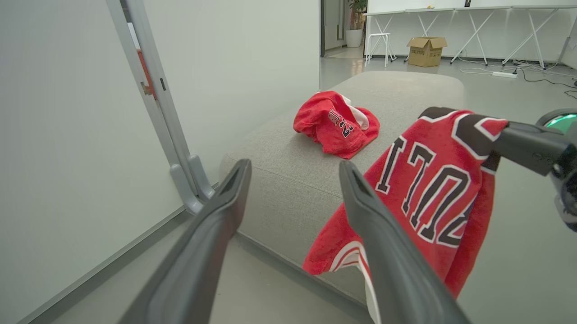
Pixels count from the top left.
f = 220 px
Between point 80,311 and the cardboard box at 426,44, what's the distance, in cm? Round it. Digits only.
332
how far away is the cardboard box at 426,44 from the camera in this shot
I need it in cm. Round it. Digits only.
247
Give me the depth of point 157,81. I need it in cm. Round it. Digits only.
62
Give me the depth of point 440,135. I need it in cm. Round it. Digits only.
16
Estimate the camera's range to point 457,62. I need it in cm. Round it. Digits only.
271
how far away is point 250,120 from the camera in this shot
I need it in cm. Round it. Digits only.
96
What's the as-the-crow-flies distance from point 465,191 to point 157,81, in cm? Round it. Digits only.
72
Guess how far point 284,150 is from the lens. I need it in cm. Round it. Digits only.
50
